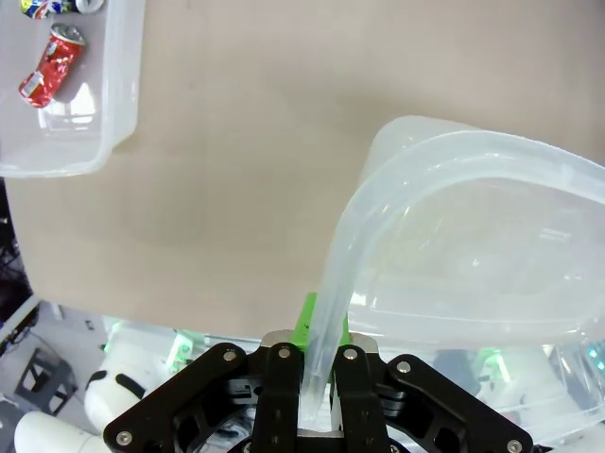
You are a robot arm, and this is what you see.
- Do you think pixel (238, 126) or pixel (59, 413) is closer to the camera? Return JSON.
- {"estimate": "pixel (238, 126)"}
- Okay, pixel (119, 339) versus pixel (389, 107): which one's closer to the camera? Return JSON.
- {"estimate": "pixel (389, 107)"}
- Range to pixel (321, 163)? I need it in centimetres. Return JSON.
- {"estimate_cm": 36.6}
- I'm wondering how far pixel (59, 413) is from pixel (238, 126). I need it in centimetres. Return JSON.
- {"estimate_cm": 276.4}
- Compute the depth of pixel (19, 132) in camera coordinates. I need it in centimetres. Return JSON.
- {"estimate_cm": 35.1}
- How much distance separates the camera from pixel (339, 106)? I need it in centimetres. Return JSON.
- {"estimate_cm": 34.0}
